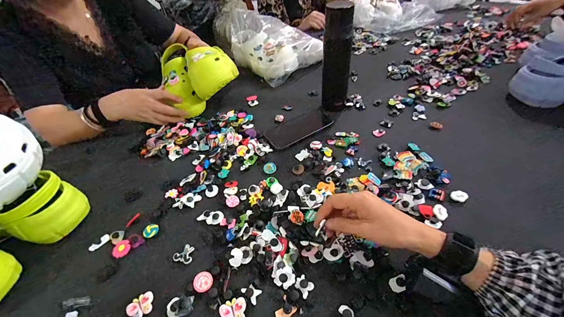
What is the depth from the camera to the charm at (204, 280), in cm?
34.9
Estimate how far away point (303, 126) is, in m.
0.58
